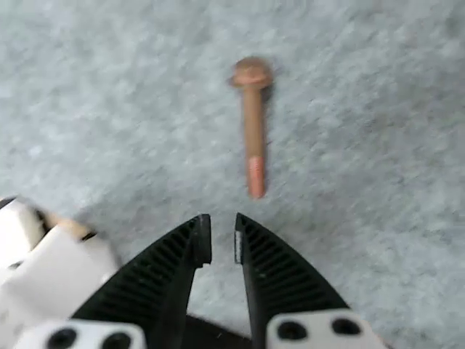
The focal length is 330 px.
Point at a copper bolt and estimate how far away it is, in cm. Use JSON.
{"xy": [252, 76], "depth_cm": 15.1}
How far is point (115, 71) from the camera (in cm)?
16.4
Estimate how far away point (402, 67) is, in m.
0.156
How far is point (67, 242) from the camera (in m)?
0.211
